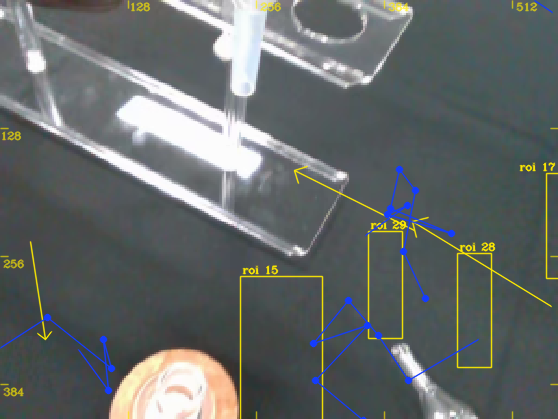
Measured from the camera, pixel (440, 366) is 40.9 centimetres away.
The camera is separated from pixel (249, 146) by 49.8 centimetres.
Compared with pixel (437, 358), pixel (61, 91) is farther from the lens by 9.0 centimetres.
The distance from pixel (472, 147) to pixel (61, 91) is 40.2 centimetres.
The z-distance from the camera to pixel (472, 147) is 54.0 centimetres.
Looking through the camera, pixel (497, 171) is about 52.7 centimetres away.
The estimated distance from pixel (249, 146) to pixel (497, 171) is 24.4 centimetres.
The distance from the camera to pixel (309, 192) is 47.9 centimetres.
